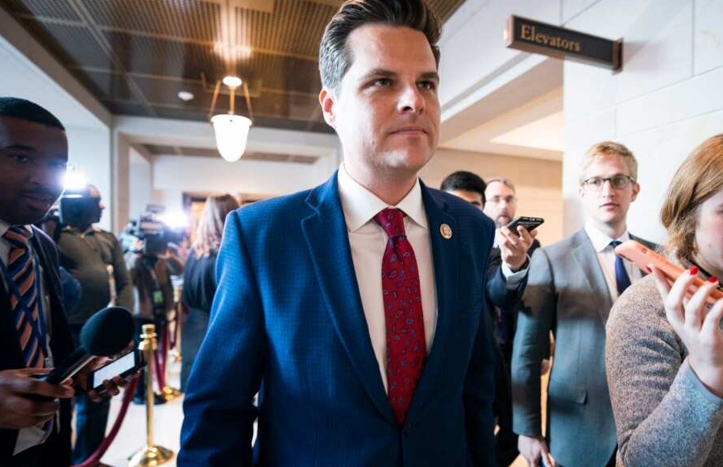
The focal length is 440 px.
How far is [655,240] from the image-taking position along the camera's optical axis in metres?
2.28

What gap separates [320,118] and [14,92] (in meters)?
4.17

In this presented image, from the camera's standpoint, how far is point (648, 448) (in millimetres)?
952

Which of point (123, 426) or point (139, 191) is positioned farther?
point (139, 191)

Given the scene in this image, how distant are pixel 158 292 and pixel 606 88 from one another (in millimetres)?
4126

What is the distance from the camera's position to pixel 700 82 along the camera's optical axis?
2.06m

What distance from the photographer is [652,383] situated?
39.6 inches

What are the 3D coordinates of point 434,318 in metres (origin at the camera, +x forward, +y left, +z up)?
(1.07, -0.18, -0.21)

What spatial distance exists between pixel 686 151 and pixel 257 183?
1046cm

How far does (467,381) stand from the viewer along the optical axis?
1249mm

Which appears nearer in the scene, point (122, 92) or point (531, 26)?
point (531, 26)

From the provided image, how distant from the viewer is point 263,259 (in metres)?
1.00

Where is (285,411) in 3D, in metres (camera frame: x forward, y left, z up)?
(1.00, 0.17, -0.41)

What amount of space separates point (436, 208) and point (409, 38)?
421mm

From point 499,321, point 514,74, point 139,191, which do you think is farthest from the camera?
point 139,191

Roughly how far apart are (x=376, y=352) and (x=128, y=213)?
344 inches

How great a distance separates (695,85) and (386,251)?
201 cm

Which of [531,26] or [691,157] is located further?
[531,26]

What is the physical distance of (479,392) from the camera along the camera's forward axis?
4.02 feet

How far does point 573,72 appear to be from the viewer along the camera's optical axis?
2952mm

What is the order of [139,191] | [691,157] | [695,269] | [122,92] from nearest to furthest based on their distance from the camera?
1. [695,269]
2. [691,157]
3. [122,92]
4. [139,191]

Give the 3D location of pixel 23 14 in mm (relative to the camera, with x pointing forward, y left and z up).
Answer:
(4694, 3350, 2169)

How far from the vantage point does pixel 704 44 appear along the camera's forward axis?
2.06 meters
